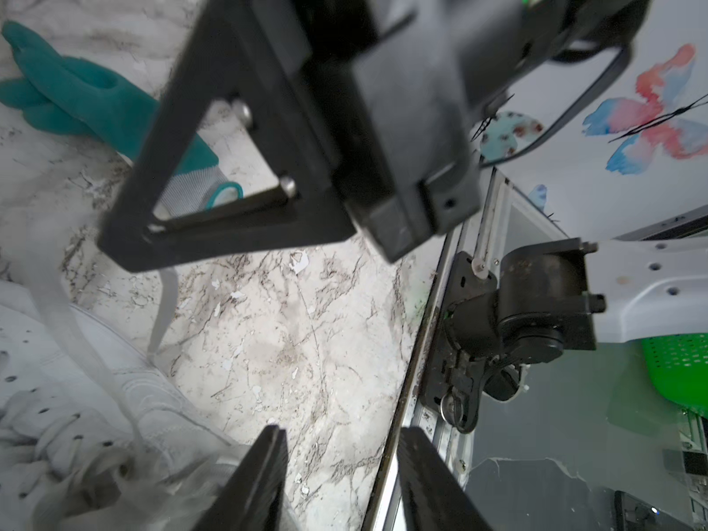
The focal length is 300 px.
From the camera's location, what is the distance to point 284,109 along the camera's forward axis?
7.3 centimetres

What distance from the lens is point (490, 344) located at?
304 millimetres

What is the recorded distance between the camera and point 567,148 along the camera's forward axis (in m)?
0.475

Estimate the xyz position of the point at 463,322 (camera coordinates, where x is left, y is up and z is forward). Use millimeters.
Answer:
(-117, -58, 326)

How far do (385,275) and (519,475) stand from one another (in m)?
0.257

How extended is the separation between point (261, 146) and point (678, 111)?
0.555 meters

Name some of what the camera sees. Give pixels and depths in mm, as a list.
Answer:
- teal glove (97, 100): 226 mm

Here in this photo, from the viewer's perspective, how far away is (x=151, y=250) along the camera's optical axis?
0.090 metres

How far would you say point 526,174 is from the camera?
52.9 centimetres

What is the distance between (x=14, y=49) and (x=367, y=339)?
0.377 meters

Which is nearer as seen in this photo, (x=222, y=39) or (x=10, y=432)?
(x=222, y=39)

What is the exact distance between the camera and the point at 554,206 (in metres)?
0.551

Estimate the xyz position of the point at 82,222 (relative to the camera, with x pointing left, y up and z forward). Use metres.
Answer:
(0.219, 0.032, 0.230)

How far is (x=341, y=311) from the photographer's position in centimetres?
31.1

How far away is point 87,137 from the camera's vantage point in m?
0.253

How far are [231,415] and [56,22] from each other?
379mm

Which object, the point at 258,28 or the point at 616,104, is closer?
the point at 258,28
